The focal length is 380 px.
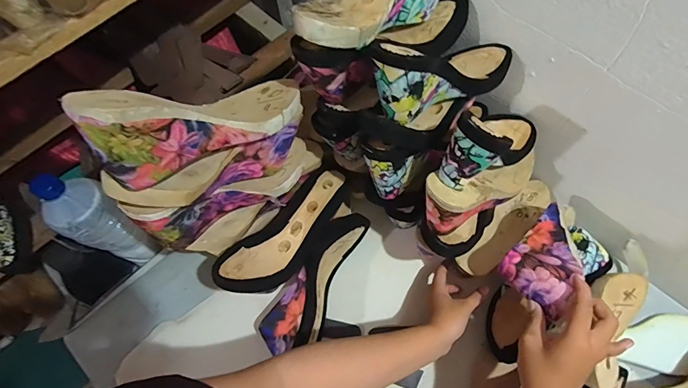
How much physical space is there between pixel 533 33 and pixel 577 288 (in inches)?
12.18

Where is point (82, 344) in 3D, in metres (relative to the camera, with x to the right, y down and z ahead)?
(-0.369, 0.215, 0.563)

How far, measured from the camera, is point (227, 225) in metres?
0.547

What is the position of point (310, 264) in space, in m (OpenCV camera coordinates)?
(-0.046, 0.101, 0.548)

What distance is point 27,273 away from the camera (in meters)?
0.716

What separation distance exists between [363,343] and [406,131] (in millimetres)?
247

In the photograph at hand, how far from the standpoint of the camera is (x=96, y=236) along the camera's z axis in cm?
57.7

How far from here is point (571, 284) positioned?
39.6 centimetres

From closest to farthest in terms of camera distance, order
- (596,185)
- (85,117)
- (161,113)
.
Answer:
(85,117) < (161,113) < (596,185)

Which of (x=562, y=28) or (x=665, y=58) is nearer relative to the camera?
(x=665, y=58)

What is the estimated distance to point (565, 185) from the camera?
58.8 centimetres

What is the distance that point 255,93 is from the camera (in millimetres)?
490

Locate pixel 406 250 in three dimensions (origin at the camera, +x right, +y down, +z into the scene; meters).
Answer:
(0.107, 0.096, 0.630)

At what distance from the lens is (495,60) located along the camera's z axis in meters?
0.490

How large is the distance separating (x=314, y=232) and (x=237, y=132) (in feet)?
0.622

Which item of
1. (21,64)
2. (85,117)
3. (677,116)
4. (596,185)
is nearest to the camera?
(85,117)

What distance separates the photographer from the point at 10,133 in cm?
68.2

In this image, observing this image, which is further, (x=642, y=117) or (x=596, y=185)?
(x=596, y=185)

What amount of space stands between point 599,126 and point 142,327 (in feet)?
2.295

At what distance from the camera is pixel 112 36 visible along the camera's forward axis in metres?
0.712

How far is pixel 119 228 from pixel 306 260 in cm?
28.9

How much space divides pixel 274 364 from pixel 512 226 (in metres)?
0.432
